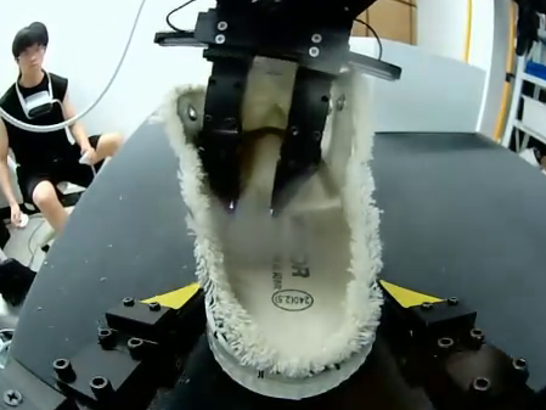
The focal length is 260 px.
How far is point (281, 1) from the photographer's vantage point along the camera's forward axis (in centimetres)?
8.8

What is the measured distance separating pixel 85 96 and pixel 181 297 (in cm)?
178.7

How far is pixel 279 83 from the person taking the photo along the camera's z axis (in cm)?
13.1

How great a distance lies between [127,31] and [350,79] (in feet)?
5.310

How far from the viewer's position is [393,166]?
25.9 centimetres

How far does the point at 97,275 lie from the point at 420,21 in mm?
1921

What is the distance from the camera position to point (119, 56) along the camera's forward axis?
115.2 cm

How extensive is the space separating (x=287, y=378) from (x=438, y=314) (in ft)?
0.177

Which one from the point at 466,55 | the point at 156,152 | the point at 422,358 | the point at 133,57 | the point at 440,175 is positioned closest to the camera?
the point at 422,358

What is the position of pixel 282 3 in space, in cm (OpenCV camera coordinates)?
(0.2, -9.0, 8.9)

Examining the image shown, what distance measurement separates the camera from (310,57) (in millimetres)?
110

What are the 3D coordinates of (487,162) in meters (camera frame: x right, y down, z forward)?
(0.309, -0.060, 0.274)

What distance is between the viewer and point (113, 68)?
118.6cm

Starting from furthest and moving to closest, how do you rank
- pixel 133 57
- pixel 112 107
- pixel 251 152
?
pixel 112 107
pixel 133 57
pixel 251 152

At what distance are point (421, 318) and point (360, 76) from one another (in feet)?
0.384

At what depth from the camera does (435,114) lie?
1.171ft

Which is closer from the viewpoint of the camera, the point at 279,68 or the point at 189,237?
the point at 279,68

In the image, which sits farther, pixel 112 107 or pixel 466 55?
pixel 112 107

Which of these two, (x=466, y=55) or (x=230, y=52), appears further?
(x=466, y=55)

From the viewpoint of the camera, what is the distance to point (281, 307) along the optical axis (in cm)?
10.0

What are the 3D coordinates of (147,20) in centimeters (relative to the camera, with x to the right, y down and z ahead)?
(-74.6, -103.9, 106.2)

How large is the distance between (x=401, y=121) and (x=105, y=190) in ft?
1.360

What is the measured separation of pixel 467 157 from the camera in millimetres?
287
